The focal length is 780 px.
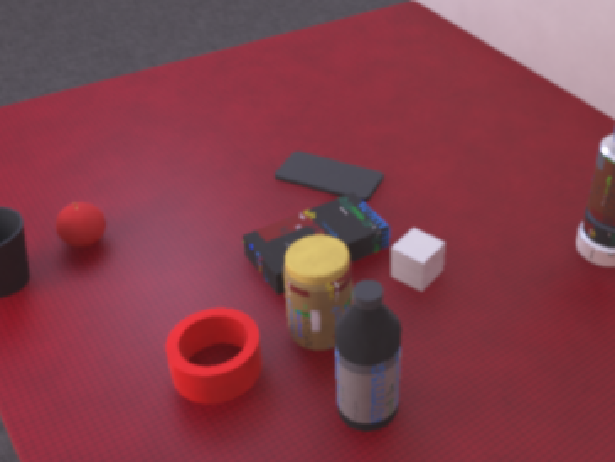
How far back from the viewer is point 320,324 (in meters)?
0.934

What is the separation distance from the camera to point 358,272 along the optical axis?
3.515 feet

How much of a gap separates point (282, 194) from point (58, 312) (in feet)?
1.138

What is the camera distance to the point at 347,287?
92.2 centimetres

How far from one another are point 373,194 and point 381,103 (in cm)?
27.4

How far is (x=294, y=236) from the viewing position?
1077mm

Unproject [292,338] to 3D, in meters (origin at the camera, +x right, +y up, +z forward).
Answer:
(-0.017, -0.130, 0.979)

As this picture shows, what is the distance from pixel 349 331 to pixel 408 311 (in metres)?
0.229

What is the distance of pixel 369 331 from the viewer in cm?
78.9

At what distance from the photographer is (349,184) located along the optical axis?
3.970 feet

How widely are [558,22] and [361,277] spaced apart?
0.673m

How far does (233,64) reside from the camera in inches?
60.28

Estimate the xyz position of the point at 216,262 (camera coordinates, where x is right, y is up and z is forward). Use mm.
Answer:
(-120, -42, 1104)

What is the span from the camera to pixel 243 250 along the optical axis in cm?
111.9

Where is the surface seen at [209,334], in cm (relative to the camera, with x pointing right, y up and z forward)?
(-11.3, -12.3, 97.8)

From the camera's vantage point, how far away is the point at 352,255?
3.535 feet
